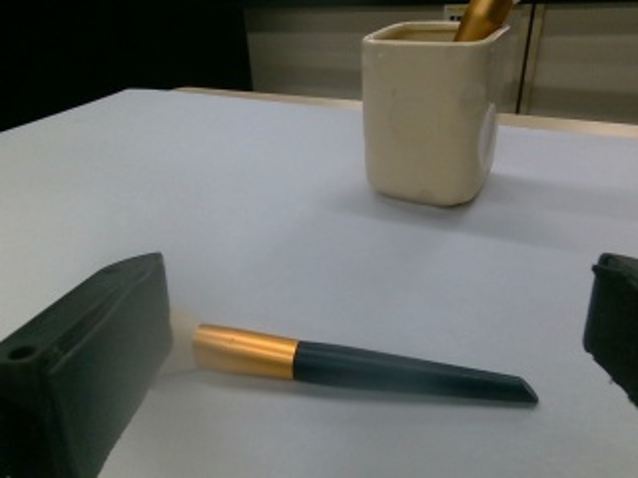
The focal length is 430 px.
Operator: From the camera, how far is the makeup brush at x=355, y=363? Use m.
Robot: The depth is 0.180 metres.
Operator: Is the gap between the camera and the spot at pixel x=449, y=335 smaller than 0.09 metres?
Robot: no
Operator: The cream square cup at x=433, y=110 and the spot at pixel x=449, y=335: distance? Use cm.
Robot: About 13.6 centimetres apart.
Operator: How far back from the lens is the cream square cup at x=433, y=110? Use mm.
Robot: The cream square cup at x=433, y=110 sits about 259 millimetres away.
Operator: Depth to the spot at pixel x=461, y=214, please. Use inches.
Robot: The depth is 11.4 inches.
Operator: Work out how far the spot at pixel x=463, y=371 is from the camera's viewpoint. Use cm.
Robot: That's 17.4 centimetres.
